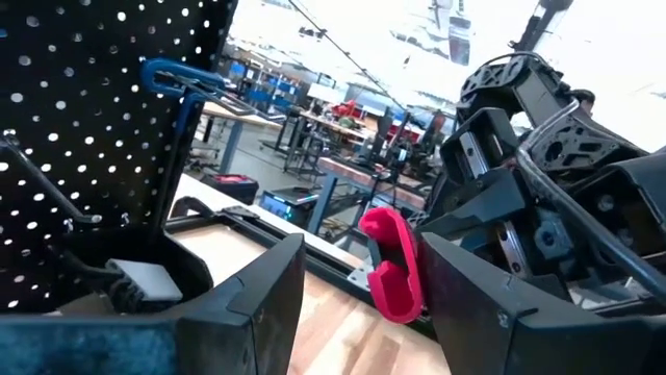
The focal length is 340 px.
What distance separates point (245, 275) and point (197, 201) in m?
0.636

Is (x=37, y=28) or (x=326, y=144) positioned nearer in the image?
(x=37, y=28)

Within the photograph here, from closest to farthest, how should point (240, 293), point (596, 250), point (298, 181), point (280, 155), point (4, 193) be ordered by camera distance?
point (240, 293) < point (596, 250) < point (4, 193) < point (298, 181) < point (280, 155)

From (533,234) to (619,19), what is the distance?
4.715 metres

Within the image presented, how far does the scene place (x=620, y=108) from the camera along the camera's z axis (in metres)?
4.161

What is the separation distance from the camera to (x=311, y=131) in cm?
546.4

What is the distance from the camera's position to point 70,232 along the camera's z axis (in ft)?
0.960

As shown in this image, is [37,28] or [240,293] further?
[37,28]

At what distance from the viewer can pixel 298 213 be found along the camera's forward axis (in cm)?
215.9

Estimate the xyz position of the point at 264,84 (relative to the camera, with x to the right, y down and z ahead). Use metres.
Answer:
(-1.103, -1.652, 5.272)

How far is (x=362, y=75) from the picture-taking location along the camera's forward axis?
5.527 meters

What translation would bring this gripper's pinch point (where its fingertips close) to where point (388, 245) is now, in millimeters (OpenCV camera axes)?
(8, -1, 2)

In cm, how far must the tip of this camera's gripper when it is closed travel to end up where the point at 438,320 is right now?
3.1

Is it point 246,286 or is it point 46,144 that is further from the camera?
point 46,144

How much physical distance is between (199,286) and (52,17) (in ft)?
0.770

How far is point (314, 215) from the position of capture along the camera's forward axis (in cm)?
207.0

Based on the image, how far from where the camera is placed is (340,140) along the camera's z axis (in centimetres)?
539.2

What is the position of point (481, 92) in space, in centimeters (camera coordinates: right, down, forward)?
(20.5, -13.8, 47.1)

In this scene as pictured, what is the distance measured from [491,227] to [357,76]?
565.3 cm

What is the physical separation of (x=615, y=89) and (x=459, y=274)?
213.33 inches

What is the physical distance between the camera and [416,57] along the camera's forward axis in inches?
207.43

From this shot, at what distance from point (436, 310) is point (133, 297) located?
10.19 inches

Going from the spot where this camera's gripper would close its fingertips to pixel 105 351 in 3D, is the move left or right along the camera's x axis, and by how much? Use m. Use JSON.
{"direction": "left", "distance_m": 0.034}

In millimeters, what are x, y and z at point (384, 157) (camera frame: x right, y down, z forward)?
(345, -228, 2362)

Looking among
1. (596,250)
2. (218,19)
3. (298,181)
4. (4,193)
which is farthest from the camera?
(298,181)

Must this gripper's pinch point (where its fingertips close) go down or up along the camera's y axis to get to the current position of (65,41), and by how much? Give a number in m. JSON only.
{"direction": "up", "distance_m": 0.123}

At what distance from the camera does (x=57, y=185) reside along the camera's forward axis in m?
0.271
